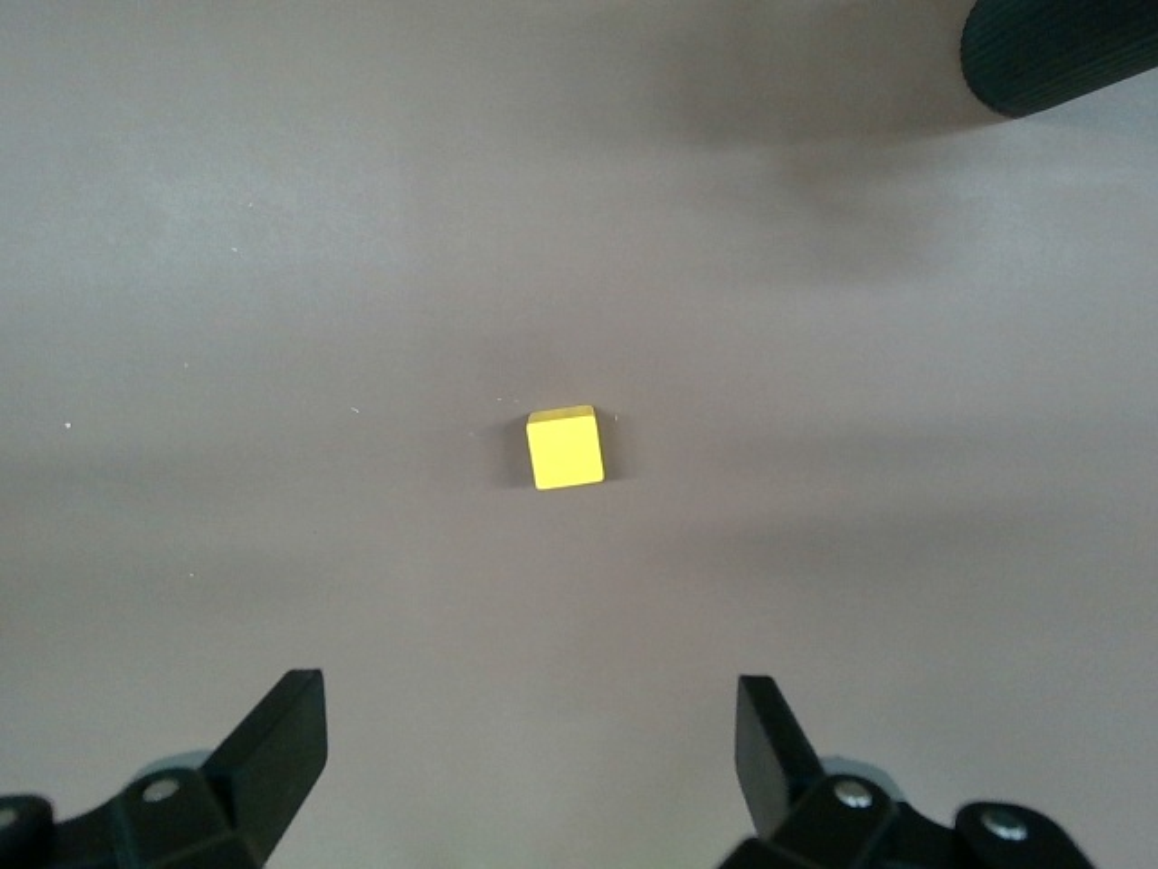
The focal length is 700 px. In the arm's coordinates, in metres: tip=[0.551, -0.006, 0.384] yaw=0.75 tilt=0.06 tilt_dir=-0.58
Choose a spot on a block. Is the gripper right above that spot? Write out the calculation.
Block: pixel (563, 449)
Where the gripper would land: (556, 440)
Error right in the picture ≈ 0.004 m
Error up in the picture ≈ -0.007 m
Picture right, in the arm's axes = (cos(yaw), sin(yaw)) = (cos(0.75), sin(0.75)) = (0.732, 0.682)
Picture up, in the arm's axes = (-sin(yaw), cos(yaw)) = (-0.682, 0.732)
Move = error right × picture right + error up × picture up = 0.004 × (0.732, 0.682) + (-0.007) × (-0.682, 0.732) = (0.008, -0.002) m
Goal = tip + move = (0.551, -0.006) + (0.008, -0.002) = (0.559, -0.008) m
Length of the move = √(0.008² + (-0.002)²) = 0.008 m
Lined up (within 0.02 m)? 0.008 < 0.02, so yes
